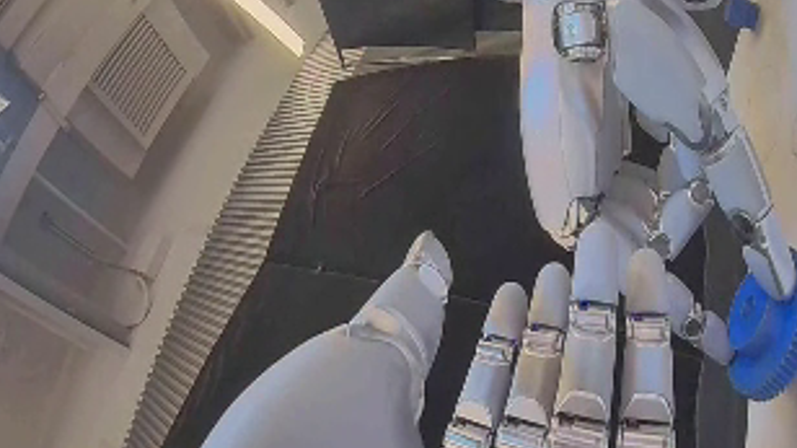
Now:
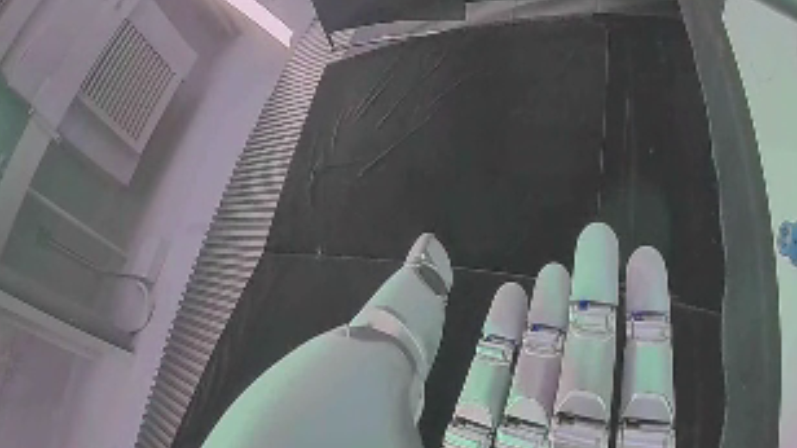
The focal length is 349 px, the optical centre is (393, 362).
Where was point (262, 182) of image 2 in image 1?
[266, 191]
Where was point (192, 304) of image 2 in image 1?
[191, 305]
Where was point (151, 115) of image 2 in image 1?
[160, 111]
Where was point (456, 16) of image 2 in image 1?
[465, 46]
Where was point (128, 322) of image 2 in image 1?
[125, 316]
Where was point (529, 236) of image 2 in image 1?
[523, 271]
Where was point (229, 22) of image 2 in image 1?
[242, 26]
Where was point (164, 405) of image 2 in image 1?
[156, 403]
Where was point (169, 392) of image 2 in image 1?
[162, 390]
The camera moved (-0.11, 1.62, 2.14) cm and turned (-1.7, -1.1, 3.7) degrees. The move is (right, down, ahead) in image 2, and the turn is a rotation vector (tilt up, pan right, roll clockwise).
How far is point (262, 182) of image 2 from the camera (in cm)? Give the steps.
In image 1: (266, 191)
Lens distortion: too large to triangulate
Estimated depth ≈ 124.1 cm
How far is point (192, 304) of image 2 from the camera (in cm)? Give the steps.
In image 1: (191, 305)
Lens distortion: too large to triangulate
Estimated depth ≈ 126.3 cm
